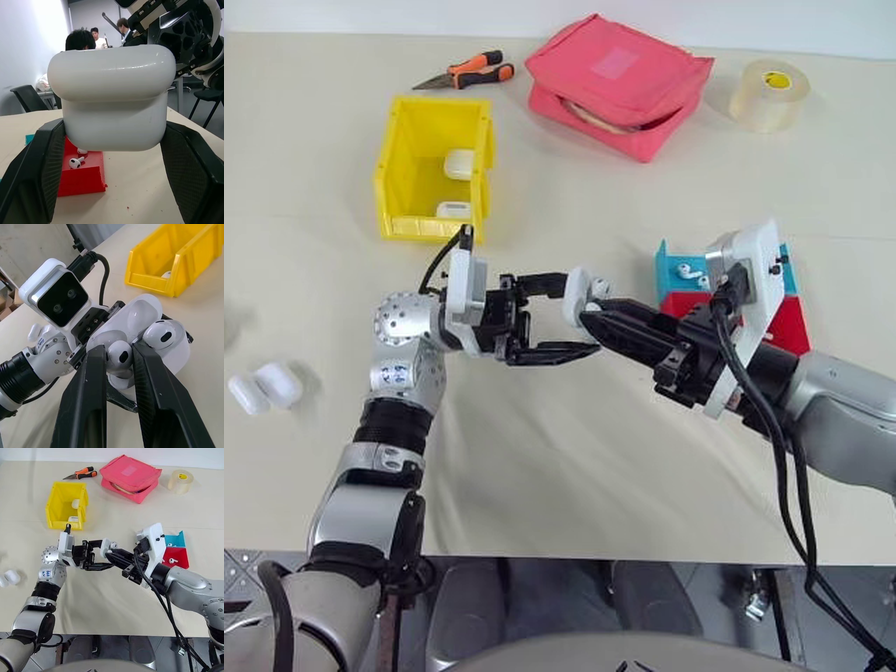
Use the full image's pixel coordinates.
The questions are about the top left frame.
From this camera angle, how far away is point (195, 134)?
0.077 metres

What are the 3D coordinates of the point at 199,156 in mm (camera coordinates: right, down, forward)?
(30, 15, 66)

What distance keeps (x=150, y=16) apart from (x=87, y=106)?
0.099 m

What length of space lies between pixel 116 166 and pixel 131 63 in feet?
0.911

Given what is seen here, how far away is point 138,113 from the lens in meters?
0.083

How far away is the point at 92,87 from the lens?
76 mm

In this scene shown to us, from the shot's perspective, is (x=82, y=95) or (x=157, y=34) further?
(x=157, y=34)

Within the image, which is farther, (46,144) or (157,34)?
(157,34)

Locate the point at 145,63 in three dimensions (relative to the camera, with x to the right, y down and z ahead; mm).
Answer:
(13, -19, 74)

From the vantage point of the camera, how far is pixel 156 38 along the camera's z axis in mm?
116

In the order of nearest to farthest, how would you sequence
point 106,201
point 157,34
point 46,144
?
point 46,144 < point 157,34 < point 106,201

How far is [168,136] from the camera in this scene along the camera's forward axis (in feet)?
0.290

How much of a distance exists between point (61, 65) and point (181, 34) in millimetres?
80

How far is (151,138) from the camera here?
3.35 inches

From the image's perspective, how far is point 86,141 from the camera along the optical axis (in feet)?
0.297

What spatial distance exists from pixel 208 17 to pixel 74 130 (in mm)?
163

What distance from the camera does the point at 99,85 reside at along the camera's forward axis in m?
0.075
